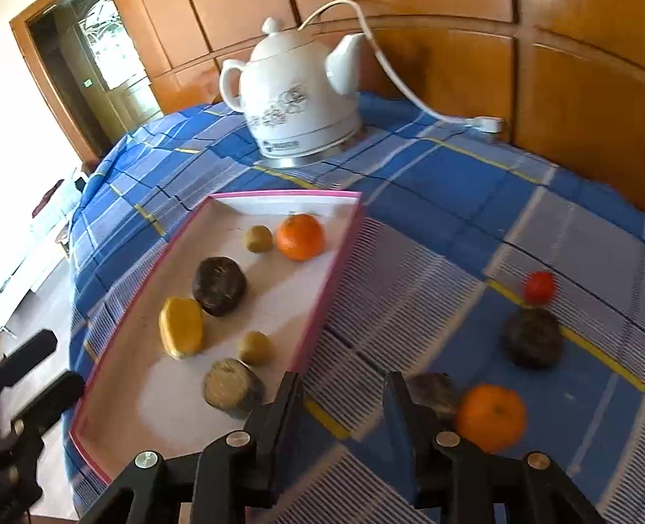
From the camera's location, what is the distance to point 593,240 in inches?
8.14

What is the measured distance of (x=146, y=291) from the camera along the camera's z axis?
0.272 metres

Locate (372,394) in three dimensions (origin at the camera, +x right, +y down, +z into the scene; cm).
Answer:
(3.1, 8.4, 18.3)

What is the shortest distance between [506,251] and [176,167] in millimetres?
560

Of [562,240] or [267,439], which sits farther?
[562,240]

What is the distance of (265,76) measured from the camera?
0.313 meters

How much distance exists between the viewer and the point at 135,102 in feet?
10.662

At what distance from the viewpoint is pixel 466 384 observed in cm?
17.1

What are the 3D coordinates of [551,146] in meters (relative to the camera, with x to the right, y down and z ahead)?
(0.285, -0.159, 0.296)

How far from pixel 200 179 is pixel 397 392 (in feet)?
1.419

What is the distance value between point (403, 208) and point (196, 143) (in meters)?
0.507

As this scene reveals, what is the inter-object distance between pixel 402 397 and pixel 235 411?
4.79 inches

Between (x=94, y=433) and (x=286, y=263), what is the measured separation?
249 mm

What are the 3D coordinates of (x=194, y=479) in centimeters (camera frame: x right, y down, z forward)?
(-3.1, 5.0, 5.5)

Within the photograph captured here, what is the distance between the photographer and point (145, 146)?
28.95 inches

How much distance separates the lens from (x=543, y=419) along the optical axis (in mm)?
139

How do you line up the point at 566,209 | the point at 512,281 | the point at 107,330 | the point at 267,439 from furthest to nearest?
the point at 107,330
the point at 566,209
the point at 512,281
the point at 267,439

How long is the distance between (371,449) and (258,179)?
34.0cm

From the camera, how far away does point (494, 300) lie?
0.203 m

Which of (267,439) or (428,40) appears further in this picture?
(428,40)

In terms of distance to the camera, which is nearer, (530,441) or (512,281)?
(530,441)

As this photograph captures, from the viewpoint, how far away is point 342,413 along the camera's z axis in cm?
17.8

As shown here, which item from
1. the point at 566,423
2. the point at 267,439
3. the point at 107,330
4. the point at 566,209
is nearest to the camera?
the point at 267,439
